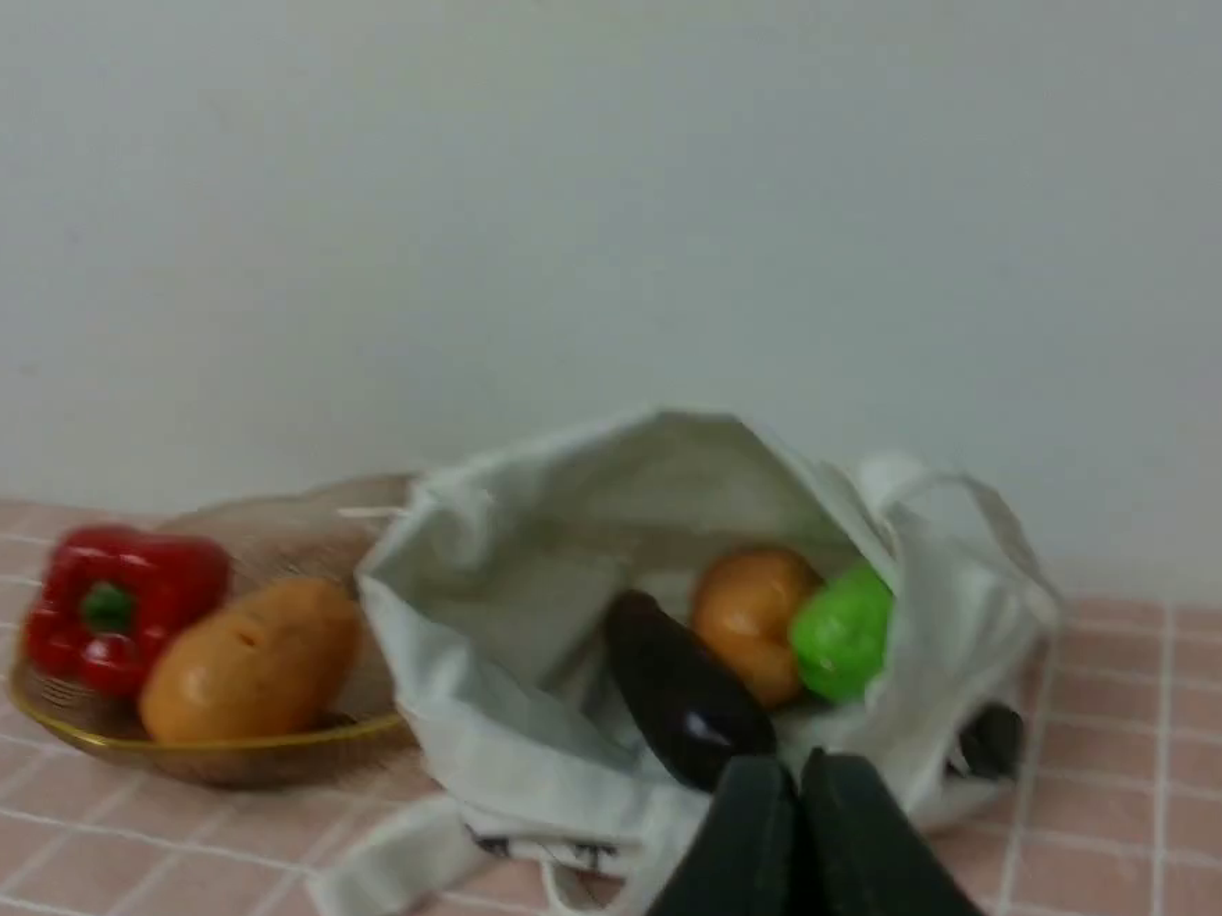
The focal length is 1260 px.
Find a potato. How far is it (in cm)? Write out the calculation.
Pixel: (252, 672)
Opposite edges: (222, 609), (285, 734)
Size in pixels = sqrt((285 - 222)^2 + (734 - 609)^2) = 140 px
Actual size ≈ 5.6 cm
Distance = focal length * actual size / size in pixels = 1260 * 5.6 / 140 = 50.4 cm
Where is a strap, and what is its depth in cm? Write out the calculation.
Pixel: (419, 852)
Opposite edges: (374, 828), (415, 902)
Size in pixels = sqrt((415 - 374)^2 + (902 - 828)^2) = 85 px
Actual size ≈ 2.8 cm
Distance = focal length * actual size / size in pixels = 1260 * 2.8 / 85 = 41.5 cm
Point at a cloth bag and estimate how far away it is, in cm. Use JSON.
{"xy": [592, 512], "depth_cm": 52.0}
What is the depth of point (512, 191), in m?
0.596
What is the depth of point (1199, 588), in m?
0.607
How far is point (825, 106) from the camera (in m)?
0.542
